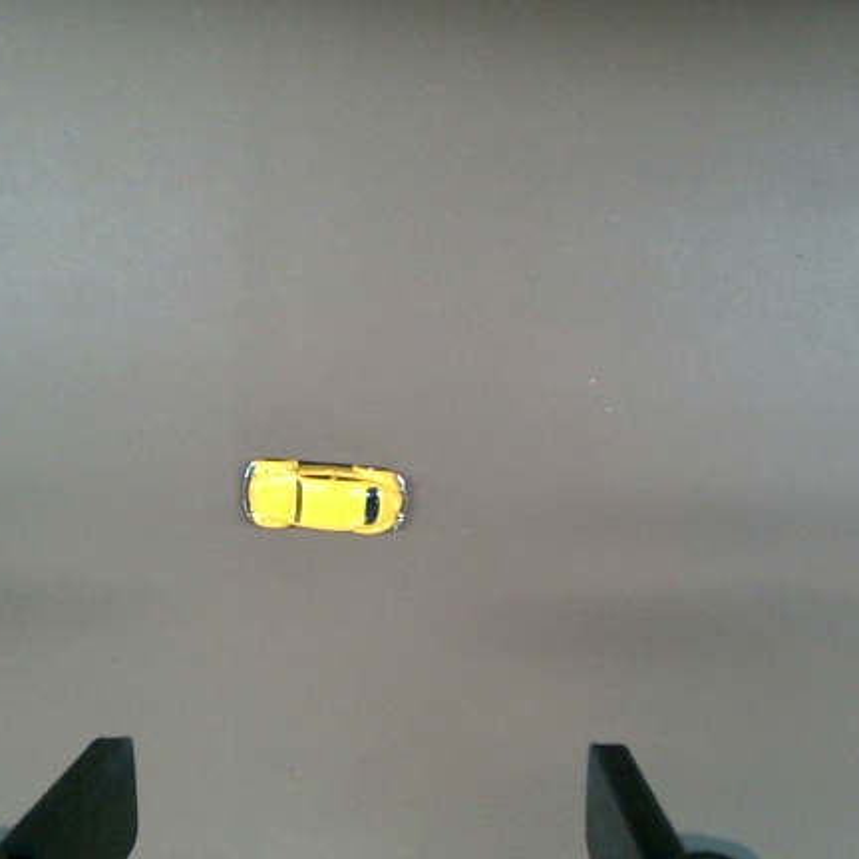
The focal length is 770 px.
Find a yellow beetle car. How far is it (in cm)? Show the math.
Location: (354, 498)
Edge pixels: (242, 491), (405, 501)
Apparent size = sqrt((405 - 242)^2 + (501 - 491)^2) = 163 px
Real size ≈ 11.2 cm
Distance = focal length * real size / apparent size = 770 * 11.2 / 163 = 52.9 cm
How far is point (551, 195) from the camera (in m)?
0.52
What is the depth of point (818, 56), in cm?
50.5
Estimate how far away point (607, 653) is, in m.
0.57
